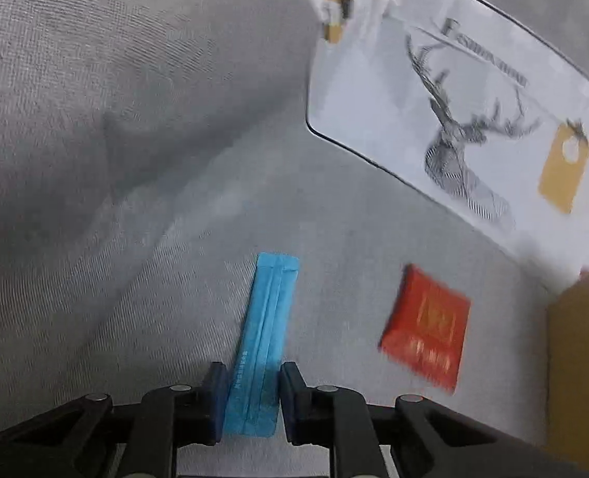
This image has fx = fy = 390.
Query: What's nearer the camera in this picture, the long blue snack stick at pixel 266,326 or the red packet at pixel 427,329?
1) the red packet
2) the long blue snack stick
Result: 2
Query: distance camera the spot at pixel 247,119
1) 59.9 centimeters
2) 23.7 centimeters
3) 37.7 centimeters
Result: 2
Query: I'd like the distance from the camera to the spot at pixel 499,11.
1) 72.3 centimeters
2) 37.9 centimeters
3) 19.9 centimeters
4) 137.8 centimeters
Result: 2
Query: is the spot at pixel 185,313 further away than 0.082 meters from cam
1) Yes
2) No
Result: 1
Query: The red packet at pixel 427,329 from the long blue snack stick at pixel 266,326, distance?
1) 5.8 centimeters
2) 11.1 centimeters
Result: 2
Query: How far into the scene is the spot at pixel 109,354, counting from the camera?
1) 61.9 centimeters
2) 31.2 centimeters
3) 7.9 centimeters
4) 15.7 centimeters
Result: 4
